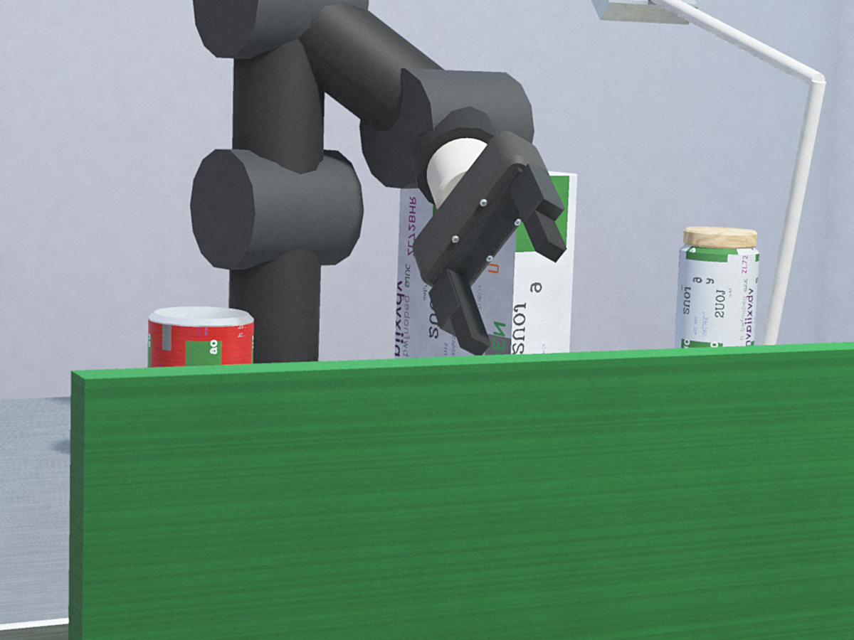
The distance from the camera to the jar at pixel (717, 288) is 1.73 metres.
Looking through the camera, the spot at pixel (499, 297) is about 1.53 metres away.
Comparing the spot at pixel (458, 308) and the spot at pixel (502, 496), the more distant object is the spot at pixel (458, 308).
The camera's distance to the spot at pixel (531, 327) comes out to 1.53 metres.
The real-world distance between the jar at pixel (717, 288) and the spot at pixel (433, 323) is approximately 0.30 metres.
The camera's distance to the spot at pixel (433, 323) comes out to 1.60 metres.
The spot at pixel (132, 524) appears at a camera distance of 0.69 metres.
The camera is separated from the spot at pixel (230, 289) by 1.45 metres.
